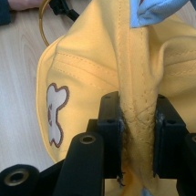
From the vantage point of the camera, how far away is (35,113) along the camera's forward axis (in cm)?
43.9

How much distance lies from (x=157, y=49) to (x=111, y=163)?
55 mm

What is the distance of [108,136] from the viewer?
3.04 inches

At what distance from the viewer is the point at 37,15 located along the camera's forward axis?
51.1 cm

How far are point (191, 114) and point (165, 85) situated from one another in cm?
3.4

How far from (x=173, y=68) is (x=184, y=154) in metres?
0.056

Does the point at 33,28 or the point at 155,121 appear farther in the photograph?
the point at 33,28

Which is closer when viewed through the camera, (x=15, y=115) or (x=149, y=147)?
(x=149, y=147)

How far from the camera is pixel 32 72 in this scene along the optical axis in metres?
0.467

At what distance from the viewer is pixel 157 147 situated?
0.081 meters

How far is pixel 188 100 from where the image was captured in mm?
128

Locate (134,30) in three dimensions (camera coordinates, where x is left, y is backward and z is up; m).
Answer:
(-0.016, -0.084, 0.029)

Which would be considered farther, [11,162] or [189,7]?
[189,7]

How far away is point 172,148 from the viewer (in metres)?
0.076

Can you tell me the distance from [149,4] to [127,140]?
2.31 inches

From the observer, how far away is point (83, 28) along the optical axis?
130 mm

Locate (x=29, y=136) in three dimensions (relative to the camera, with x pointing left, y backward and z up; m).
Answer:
(0.142, -0.425, -0.080)
